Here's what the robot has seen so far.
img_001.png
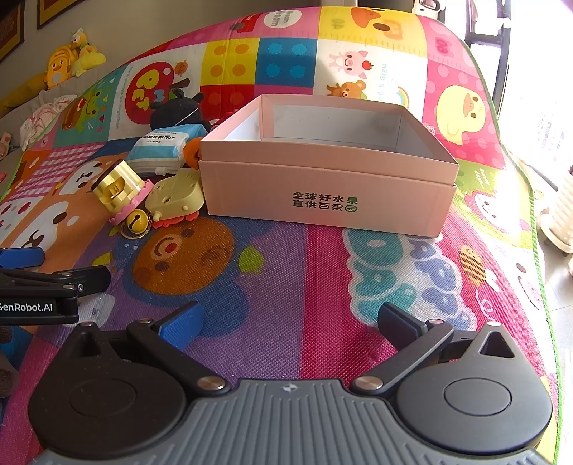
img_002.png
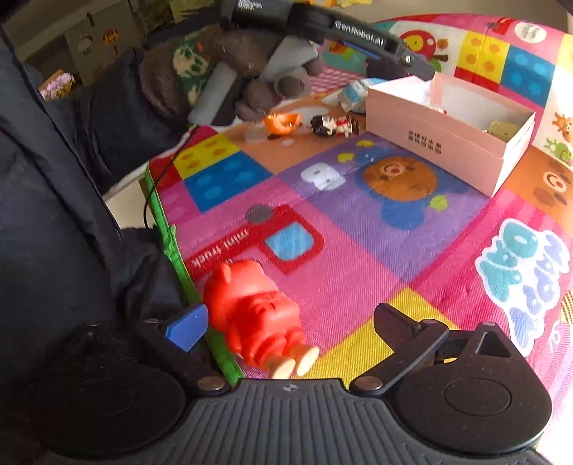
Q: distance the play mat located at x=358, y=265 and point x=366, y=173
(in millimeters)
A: Around 126 millimeters, point to point.
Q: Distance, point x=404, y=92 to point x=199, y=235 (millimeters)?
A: Just about 353 millimeters.
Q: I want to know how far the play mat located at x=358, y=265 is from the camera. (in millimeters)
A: Roughly 210 millimeters.
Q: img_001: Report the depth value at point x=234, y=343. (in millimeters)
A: Approximately 138 millimeters.
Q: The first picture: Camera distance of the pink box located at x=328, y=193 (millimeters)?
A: Maybe 191 millimeters.
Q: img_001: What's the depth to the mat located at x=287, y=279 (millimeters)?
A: It's about 173 millimeters away.
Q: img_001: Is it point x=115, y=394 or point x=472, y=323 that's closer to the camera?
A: Point x=115, y=394 is nearer.
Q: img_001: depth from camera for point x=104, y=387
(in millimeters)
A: 45 millimeters or so.
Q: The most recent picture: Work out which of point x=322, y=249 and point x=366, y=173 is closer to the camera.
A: Looks like point x=322, y=249.
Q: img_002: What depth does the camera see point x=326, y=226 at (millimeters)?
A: The camera is 243 millimeters from point x=326, y=226.
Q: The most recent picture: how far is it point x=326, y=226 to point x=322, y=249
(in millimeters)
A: About 27 millimeters apart.
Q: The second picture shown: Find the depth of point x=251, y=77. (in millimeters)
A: That's 190 millimeters.
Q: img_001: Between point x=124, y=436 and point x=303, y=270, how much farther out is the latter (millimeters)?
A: Estimated 146 millimeters.
